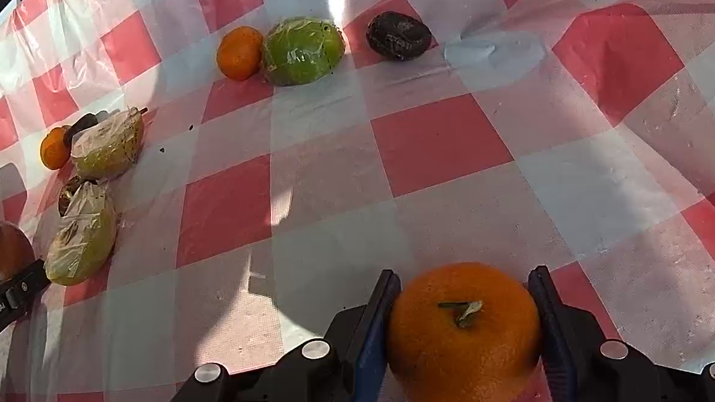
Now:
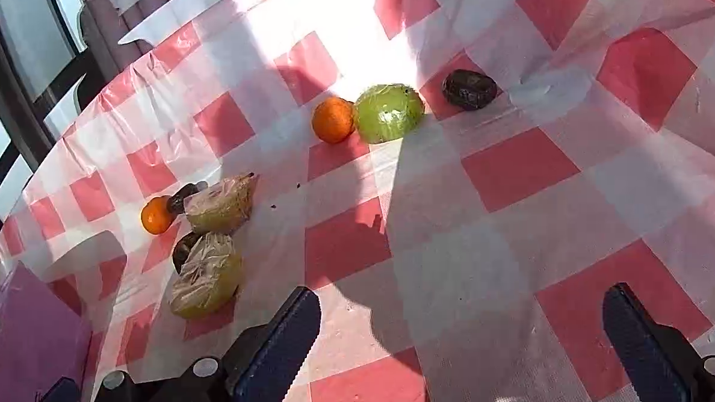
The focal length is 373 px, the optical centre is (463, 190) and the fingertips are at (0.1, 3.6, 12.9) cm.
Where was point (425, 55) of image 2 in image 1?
out of view
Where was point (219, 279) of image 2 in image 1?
[89, 243]
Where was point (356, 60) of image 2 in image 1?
out of view
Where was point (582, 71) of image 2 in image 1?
[536, 38]
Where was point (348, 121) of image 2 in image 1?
[255, 56]
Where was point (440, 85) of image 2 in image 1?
[365, 27]
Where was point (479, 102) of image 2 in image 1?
[406, 53]
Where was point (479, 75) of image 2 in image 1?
[413, 21]
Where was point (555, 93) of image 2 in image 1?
[498, 57]
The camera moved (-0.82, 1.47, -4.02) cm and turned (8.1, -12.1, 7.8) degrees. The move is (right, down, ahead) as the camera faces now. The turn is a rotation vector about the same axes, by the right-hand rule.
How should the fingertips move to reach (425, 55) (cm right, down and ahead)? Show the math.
In image 1: out of view, so can't triangulate
Depth ≈ 30.9 cm
Right of the camera ≈ -3.3 cm
Down from the camera ≈ -11.8 cm
Offset = (right, down, depth) - fingertips = (-3.3, -11.8, 30.9) - (0.1, 3.6, 12.9) = (-3.4, -15.4, 18.0) cm
Is that point where the fingertips would close? no
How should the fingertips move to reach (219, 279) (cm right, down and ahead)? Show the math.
In image 1: (89, 243)
Lens distortion: too large to triangulate
Depth ≈ 17.9 cm
Right of the camera ≈ -14.2 cm
Down from the camera ≈ 5.2 cm
Offset = (right, down, depth) - fingertips = (-14.2, 5.2, 17.9) - (0.1, 3.6, 12.9) = (-14.3, 1.6, 5.0) cm
Is that point where the fingertips would close? no
